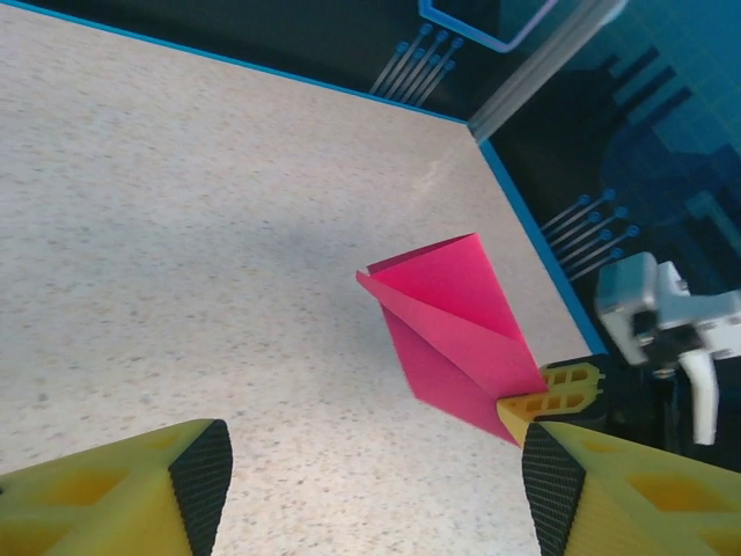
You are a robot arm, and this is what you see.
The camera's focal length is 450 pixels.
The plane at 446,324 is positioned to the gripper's right.
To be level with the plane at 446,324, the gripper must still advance 155 mm.
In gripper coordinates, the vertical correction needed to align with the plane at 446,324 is 71 mm down.
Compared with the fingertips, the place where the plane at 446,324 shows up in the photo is higher.
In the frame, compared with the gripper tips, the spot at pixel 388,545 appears lower.
